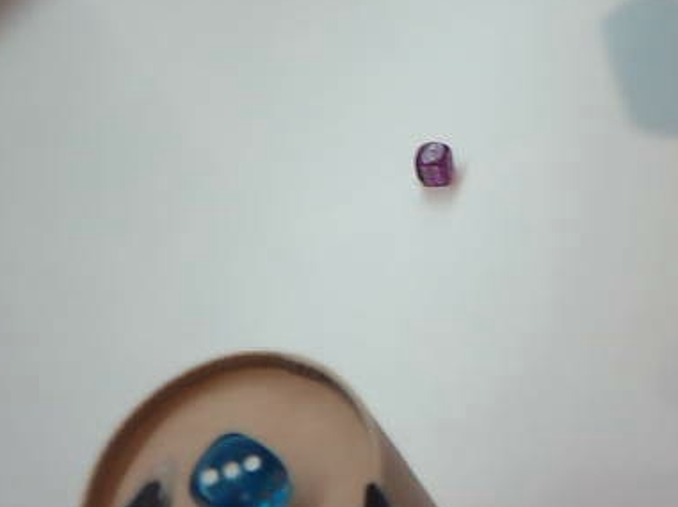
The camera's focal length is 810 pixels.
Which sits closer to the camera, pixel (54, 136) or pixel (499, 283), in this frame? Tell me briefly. Pixel (499, 283), it seems.
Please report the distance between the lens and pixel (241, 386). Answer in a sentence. I'd estimate 5.8 inches.
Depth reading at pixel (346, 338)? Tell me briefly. Depth: 10.3 inches.
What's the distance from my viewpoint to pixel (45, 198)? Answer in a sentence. I'd say 13.8 inches.
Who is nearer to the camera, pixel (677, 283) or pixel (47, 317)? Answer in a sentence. Pixel (677, 283) is the nearer one.
